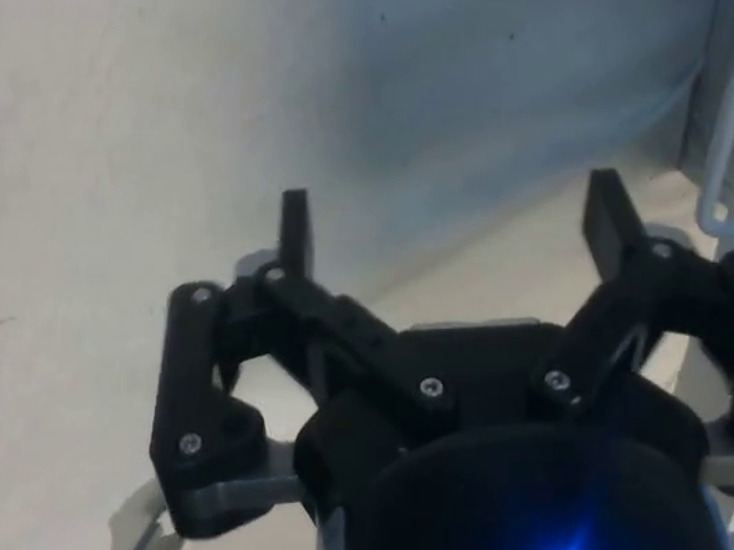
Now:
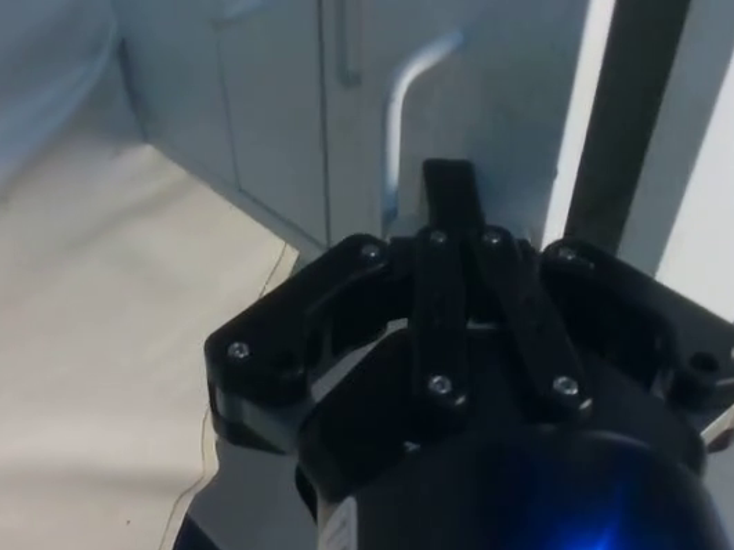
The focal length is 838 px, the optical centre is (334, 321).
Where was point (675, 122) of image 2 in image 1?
out of view
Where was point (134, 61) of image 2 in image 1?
[706, 95]
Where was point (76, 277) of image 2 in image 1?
[573, 281]
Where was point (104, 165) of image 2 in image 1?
[638, 185]
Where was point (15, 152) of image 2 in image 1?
[581, 157]
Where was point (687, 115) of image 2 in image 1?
out of view
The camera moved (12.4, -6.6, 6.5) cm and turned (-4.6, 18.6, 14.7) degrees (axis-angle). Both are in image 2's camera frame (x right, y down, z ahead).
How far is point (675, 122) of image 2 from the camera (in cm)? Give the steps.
Match in image 1: out of view, so can't triangulate
Depth by eye ≈ 25.1 cm
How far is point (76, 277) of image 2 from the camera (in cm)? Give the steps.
Match in image 1: (573, 281)
Lens distortion: small
Without the rotation = (573, 281) rotated by (4.6, -18.6, -14.7) degrees = (272, 192)
Shift in x = 272 - 76 = 196 px
Pixels from centre = 272 - 334 = -62 px
Depth = (focal length × move right - pixels from centre × move ahead) / shift = (838 × 12.4 - (-62) × 6.5) / 196 = (10391.2 - (-403)) / 196 = 10794.2 / 196 = 55.1 cm
